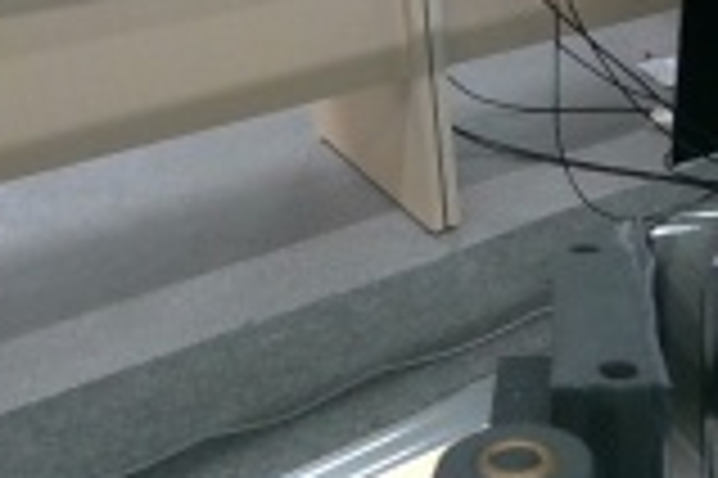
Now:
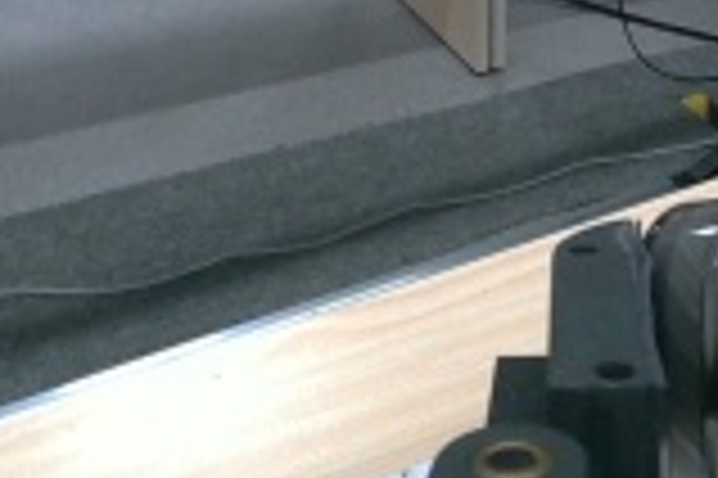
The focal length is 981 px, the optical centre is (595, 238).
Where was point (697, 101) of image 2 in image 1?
hidden
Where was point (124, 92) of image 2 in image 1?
[95, 284]
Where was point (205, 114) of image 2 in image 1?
[175, 298]
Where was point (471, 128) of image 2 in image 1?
[431, 286]
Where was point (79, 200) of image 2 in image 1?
[55, 396]
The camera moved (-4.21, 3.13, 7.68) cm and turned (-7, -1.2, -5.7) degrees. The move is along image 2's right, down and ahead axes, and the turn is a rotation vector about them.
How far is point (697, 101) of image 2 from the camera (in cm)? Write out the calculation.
In image 1: hidden, so can't triangulate
Estimated depth ≈ 173.3 cm
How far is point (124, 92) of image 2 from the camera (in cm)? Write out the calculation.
In image 1: (95, 284)
Lens distortion: small
Corrected for the turn = (95, 284) rotated by (7, 1.2, 5.7) degrees = (122, 116)
Parallax in y = 116 - 92 = 24 px
Pixels from centre = 116 - 238 = -122 px
Depth = (focal length * move down - pixels from centre * move ahead) / parallax = (981 * 3.13 - (-122) * 7.68) / 24 = (3070.53 - (-936.96)) / 24 = 4007.49 / 24 = 167.0 cm
